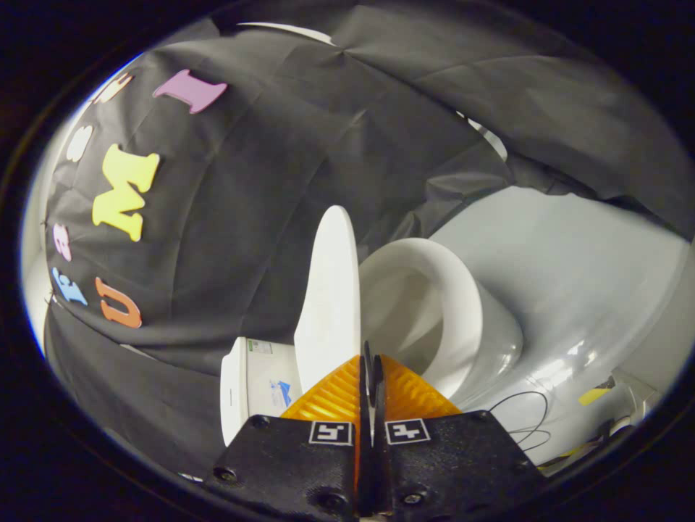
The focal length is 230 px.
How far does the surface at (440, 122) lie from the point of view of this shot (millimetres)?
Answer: Close to 652 mm.
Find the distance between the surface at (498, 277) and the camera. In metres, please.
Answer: 0.559 m or so.
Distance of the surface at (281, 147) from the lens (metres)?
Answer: 0.724 m, roughly.
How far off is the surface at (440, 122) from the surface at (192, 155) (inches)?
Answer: ~35.6 in
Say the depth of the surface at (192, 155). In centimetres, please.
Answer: The depth is 60.2 cm.
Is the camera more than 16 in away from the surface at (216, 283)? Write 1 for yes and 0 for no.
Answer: 1
